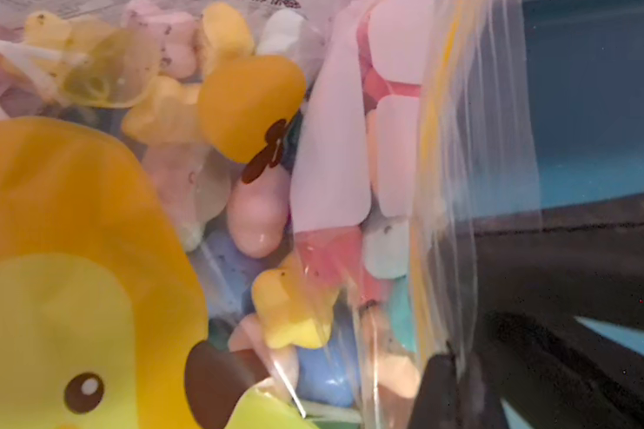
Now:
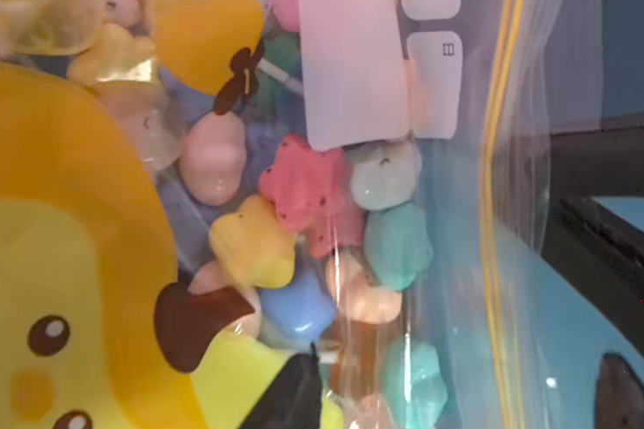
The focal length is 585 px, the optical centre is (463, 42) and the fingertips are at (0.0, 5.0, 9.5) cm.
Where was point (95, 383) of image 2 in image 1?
out of view
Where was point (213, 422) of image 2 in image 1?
out of view
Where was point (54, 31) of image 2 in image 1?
[110, 85]
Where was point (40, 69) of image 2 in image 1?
[91, 124]
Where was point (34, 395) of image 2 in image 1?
out of view
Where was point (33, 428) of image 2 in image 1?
out of view
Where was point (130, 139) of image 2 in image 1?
[166, 198]
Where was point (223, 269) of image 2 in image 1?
[262, 325]
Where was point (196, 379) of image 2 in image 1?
out of view
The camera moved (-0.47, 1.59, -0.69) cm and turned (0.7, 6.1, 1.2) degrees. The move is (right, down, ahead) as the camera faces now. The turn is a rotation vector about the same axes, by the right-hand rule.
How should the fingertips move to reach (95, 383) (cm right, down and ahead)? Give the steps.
Match in image 1: out of view, so can't triangulate
Depth ≈ 12.2 cm
Right of the camera ≈ -7.7 cm
Down from the camera ≈ 6.6 cm
From the fingertips = (right, down, depth) − fingertips = (-7.7, 6.6, 12.2) − (0.0, 5.0, 9.5) = (-7.7, 1.6, 2.7) cm
Between the fingers? no
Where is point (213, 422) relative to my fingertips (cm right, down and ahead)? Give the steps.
Match in image 1: out of view, so can't triangulate
Depth ≈ 12.8 cm
Right of the camera ≈ -5.5 cm
Down from the camera ≈ 7.8 cm
From the fingertips = (right, down, depth) − fingertips = (-5.5, 7.8, 12.8) − (0.0, 5.0, 9.5) = (-5.5, 2.8, 3.3) cm
Between the fingers? no
